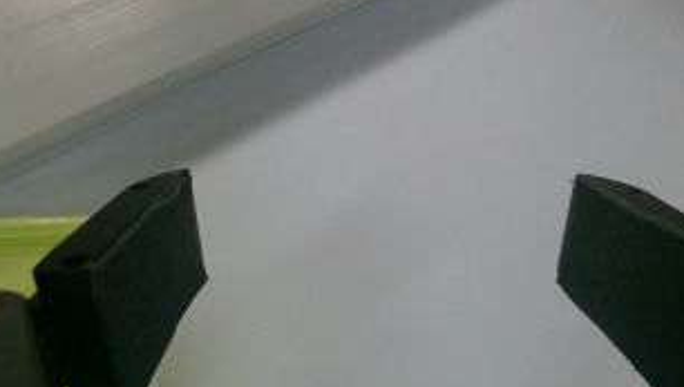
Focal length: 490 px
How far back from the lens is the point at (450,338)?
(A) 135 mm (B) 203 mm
(B)
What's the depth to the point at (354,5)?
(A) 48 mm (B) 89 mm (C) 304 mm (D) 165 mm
(C)
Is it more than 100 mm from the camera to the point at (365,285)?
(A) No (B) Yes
(B)
